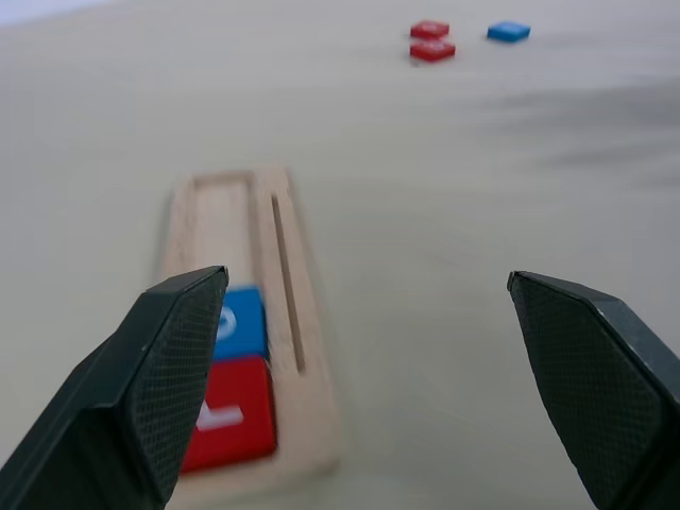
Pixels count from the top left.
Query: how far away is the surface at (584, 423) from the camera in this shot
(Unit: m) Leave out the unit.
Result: 0.072
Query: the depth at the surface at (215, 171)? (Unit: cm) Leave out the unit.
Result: 24.6
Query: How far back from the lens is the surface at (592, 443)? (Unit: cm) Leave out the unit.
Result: 7.1
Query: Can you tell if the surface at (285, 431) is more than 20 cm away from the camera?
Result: No
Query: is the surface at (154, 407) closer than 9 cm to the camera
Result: Yes
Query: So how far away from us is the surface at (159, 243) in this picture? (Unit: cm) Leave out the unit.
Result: 20.2
